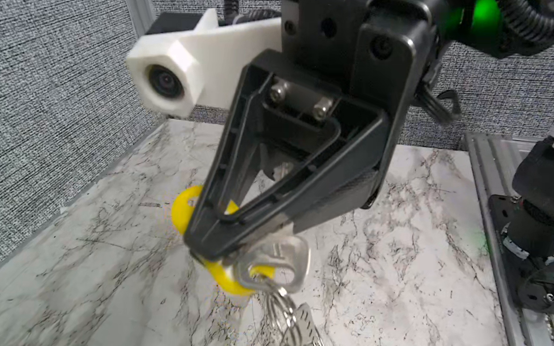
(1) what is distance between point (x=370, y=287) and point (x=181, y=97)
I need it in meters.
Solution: 0.336 m
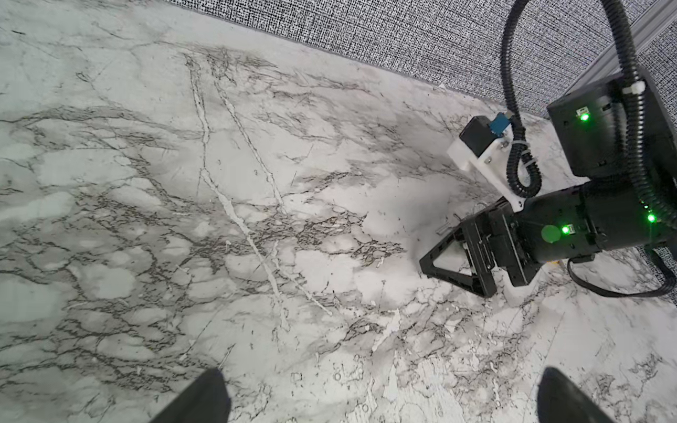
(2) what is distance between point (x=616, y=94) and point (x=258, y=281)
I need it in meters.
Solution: 0.304 m
